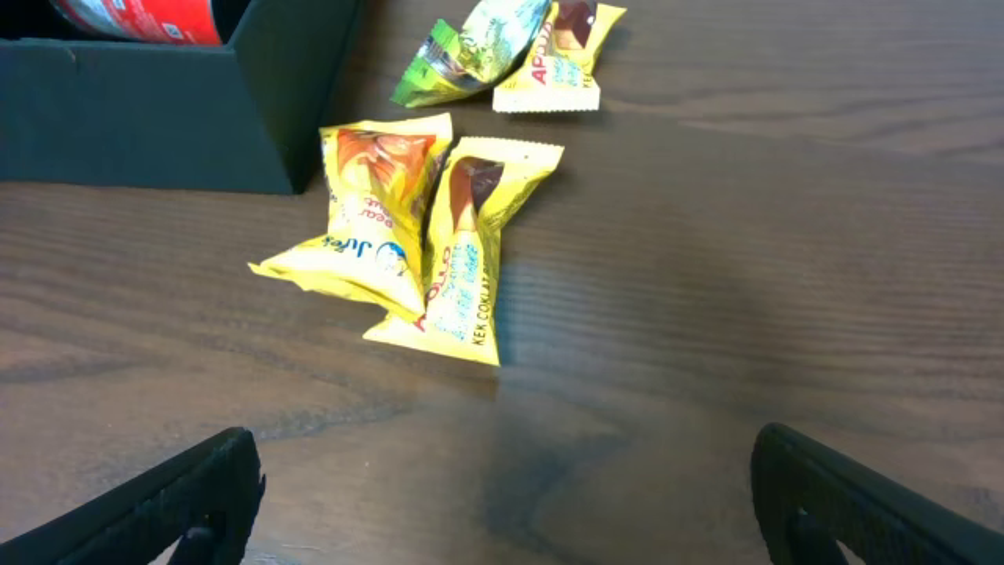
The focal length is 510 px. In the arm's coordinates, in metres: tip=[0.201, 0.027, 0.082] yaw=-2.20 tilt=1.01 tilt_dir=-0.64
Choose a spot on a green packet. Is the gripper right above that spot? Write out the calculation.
Green packet: at (465, 60)
Spot straight below the gripper: (490, 534)
Error right in the image ≈ -0.017 m
Error up in the image ≈ 0.212 m
Image right, in the arm's axes = (cos(yaw), sin(yaw)) = (cos(-2.20), sin(-2.20)) = (-0.589, -0.808)
Image up, in the arm's axes = (-sin(yaw), cos(yaw)) = (0.808, -0.589)
Move = error right × image right + error up × image up = -0.017 × (-0.589, -0.808) + 0.212 × (0.808, -0.589) = (0.181, -0.111) m
Target = tip + move = (0.201, 0.027) + (0.181, -0.111) = (0.382, -0.084) m
Distance to move = √(0.181² + (-0.111)²) = 0.212 m
Lined up (within 0.02 m)? 0.212 ≥ 0.02, so no
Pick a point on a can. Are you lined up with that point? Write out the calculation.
Can: at (179, 22)
Spot straight below the gripper: (490, 534)
Error right in the image ≈ -0.128 m
Error up in the image ≈ 0.172 m
Image right, in the arm's axes = (cos(yaw), sin(yaw)) = (cos(-2.20), sin(-2.20)) = (-0.589, -0.808)
Image up, in the arm's axes = (-sin(yaw), cos(yaw)) = (0.808, -0.589)
Move = error right × image right + error up × image up = -0.128 × (-0.589, -0.808) + 0.172 × (0.808, -0.589) = (0.214, 0.002) m
Target = tip + move = (0.201, 0.027) + (0.214, 0.002) = (0.415, 0.029) m
Distance to move = √(0.214² + 0.002²) = 0.214 m
Lined up (within 0.02 m)? 0.214 ≥ 0.02, so no
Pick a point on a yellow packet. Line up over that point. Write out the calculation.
Yellow packet: at (496, 167)
Spot straight below the gripper: (490, 534)
Error right in the image ≈ 0.000 m
Error up in the image ≈ 0.140 m
Image right, in the arm's axes = (cos(yaw), sin(yaw)) = (cos(-2.20), sin(-2.20)) = (-0.589, -0.808)
Image up, in the arm's axes = (-sin(yaw), cos(yaw)) = (0.808, -0.589)
Move = error right × image right + error up × image up = 0.000 × (-0.589, -0.808) + 0.140 × (0.808, -0.589) = (0.113, -0.082) m
Target = tip + move = (0.201, 0.027) + (0.113, -0.082) = (0.314, -0.055) m
Distance to move = √(0.113² + (-0.082)²) = 0.140 m
Already lined up (within 0.02 m)? 0.140 ≥ 0.02, so no
